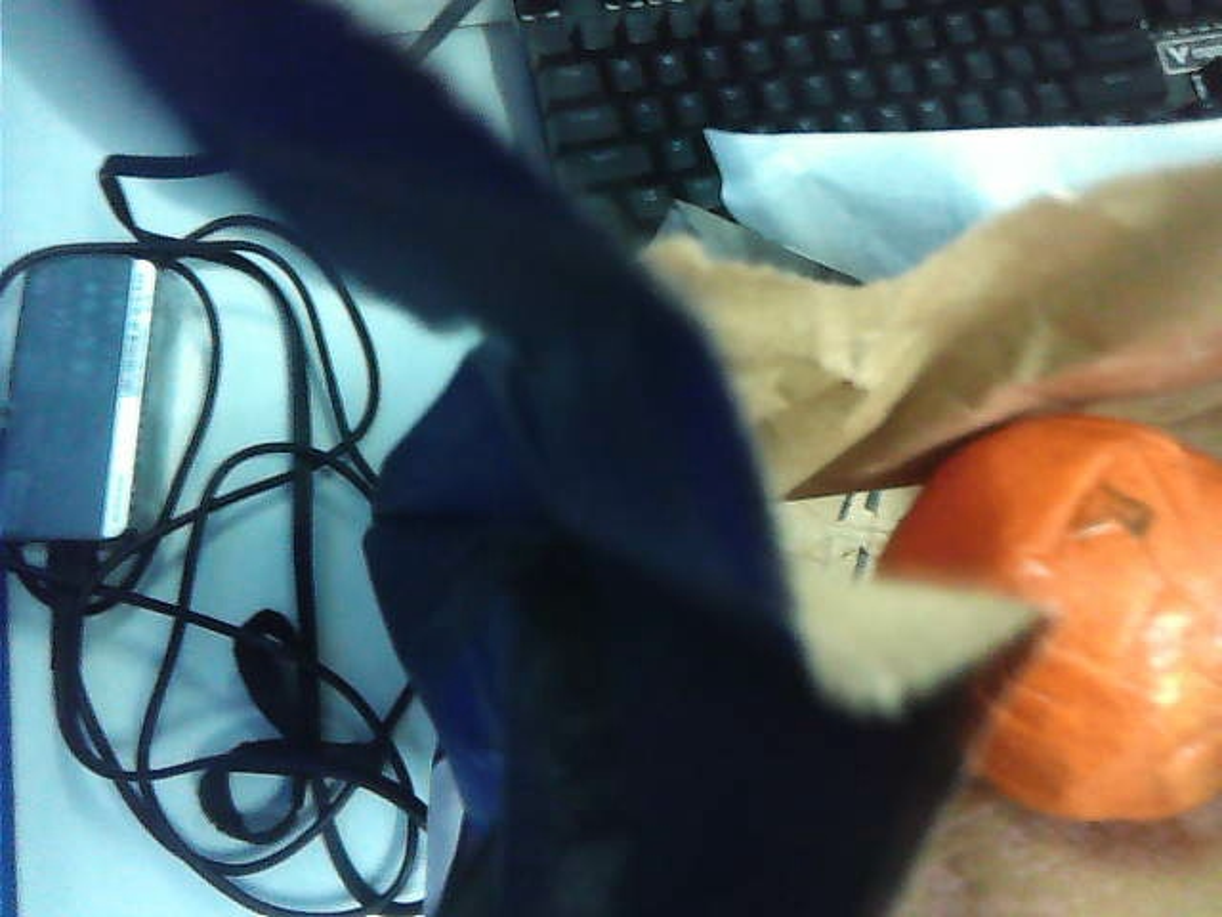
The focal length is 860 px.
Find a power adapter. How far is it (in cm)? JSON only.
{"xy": [77, 402], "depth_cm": 31.8}
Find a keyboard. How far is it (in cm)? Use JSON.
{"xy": [860, 79], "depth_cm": 38.3}
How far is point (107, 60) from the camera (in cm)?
38.3
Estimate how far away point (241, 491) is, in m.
0.339
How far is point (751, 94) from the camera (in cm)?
37.7
